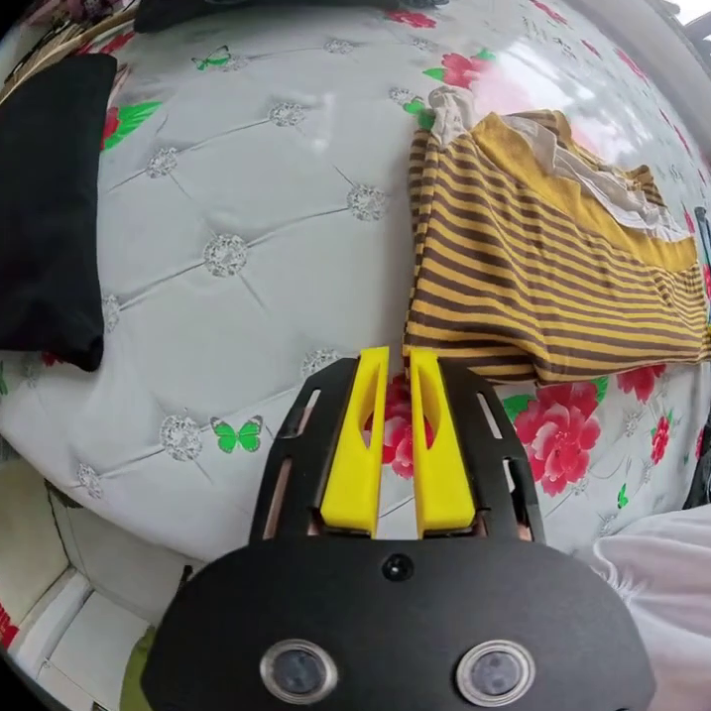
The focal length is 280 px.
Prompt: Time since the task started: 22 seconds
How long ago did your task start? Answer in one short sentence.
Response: The task started 22 seconds ago.

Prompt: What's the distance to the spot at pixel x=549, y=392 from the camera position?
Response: About 20 centimeters from the camera.

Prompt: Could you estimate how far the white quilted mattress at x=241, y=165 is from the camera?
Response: I'd say 17 centimeters.

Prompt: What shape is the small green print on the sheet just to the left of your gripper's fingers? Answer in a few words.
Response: A butterfly shape.

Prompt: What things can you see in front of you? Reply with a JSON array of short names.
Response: ["yellow and brown striped garment", "folded black cloth", "floral bed cover", "white fabric", "black gripper with yellow fingertips"]

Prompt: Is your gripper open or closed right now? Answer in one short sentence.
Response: My gripper is nearly closed, with only a narrow gap between the fingertips.

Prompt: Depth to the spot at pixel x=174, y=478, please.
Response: 16 centimeters.

